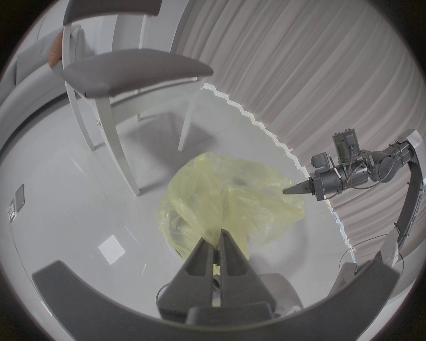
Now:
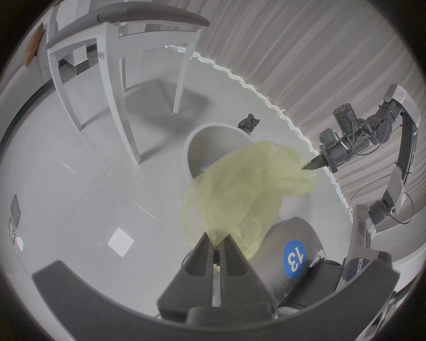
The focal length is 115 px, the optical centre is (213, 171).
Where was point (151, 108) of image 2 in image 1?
[159, 142]
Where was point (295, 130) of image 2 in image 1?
[301, 169]
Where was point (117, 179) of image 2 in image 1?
[117, 206]
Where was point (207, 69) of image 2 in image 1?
[220, 104]
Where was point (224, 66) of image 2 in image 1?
[237, 102]
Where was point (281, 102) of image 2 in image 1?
[289, 140]
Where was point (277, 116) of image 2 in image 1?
[283, 155]
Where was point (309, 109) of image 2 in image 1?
[317, 149]
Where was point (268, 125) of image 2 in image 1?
[272, 165]
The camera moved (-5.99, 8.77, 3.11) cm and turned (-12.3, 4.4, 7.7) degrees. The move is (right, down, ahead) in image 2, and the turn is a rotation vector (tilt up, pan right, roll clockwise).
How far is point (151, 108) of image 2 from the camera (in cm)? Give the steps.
Same point in image 1: (159, 142)
Lens distortion: too large to triangulate
Estimated depth ≈ 50.6 cm
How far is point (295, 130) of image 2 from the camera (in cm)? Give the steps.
Same point in image 1: (301, 169)
Lens distortion: too large to triangulate
Estimated depth ≈ 117.4 cm
